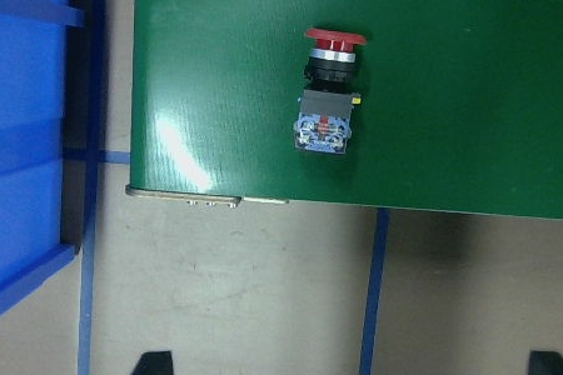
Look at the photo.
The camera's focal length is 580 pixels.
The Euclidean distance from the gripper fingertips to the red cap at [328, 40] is 26 cm.
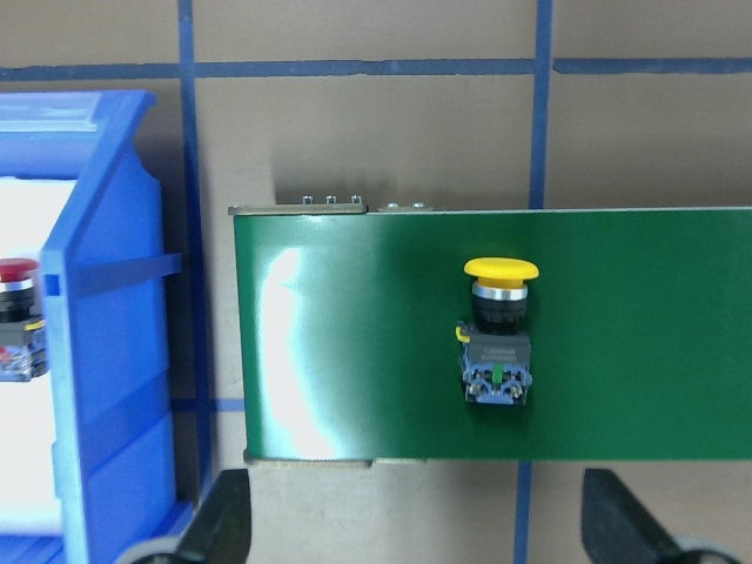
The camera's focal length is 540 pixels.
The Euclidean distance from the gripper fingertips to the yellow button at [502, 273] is 17 cm.
